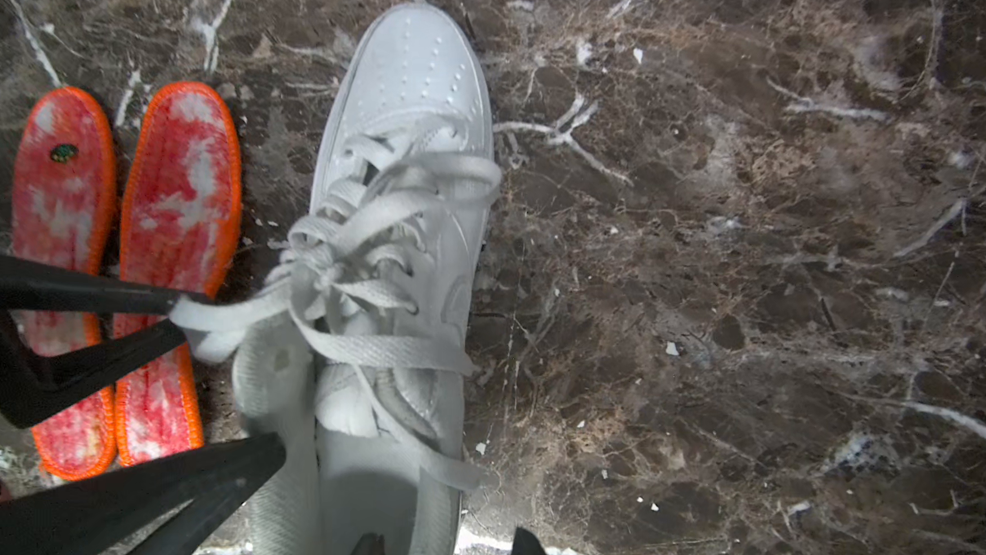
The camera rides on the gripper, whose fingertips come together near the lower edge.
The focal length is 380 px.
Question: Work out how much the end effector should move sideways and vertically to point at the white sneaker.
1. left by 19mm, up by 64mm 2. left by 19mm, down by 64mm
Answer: 1

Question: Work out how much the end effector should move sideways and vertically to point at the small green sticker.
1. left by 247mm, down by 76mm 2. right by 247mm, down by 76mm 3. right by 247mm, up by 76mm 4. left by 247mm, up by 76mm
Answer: 4

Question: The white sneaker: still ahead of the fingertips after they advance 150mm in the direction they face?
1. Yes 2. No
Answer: 2

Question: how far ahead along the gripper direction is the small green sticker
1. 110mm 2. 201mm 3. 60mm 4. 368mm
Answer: 2

